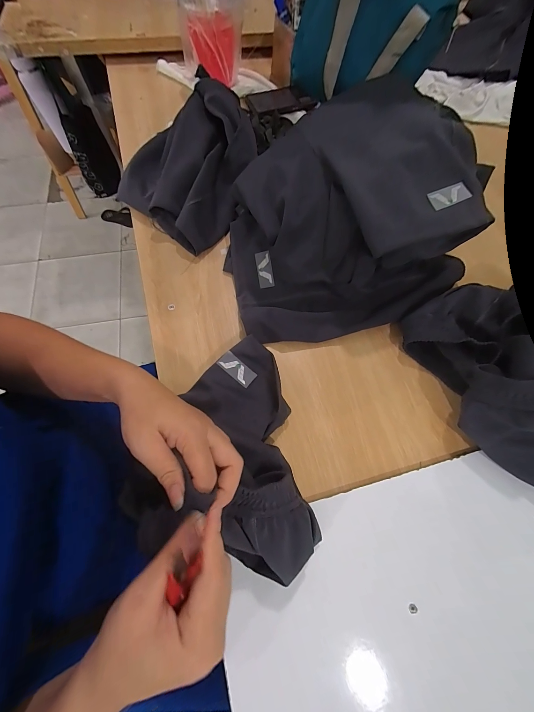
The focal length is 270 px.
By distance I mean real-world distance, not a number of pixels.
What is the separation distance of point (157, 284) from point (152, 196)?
0.557ft

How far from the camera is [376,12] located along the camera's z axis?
14.28 inches

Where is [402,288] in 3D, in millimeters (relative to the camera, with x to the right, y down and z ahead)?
(224, -111, 454)

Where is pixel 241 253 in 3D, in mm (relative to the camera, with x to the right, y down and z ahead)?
(-44, -175, 466)

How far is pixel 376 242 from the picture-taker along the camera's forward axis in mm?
339

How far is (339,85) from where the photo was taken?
43.4 centimetres

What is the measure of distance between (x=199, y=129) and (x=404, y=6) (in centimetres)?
32.6

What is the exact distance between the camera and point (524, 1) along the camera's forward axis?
0.742m

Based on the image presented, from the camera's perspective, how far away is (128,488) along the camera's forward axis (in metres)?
0.319

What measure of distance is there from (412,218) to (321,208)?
11.5 cm

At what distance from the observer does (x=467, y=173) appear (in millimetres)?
359

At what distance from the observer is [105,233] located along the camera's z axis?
153.4 cm

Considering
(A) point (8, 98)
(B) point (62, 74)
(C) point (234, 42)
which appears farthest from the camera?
(A) point (8, 98)

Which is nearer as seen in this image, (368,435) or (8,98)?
(368,435)

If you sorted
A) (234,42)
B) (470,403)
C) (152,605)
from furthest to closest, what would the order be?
1. (234,42)
2. (470,403)
3. (152,605)

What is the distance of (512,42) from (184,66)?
86.3 cm

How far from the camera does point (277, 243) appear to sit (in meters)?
0.387

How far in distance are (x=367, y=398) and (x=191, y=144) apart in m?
0.530

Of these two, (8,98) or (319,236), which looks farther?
(8,98)

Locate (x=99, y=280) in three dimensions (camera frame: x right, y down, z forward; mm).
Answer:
(-846, -382, 1387)

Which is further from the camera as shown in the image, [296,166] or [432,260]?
[432,260]

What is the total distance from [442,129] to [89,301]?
57.67 inches

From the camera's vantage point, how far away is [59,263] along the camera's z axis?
1.414 m
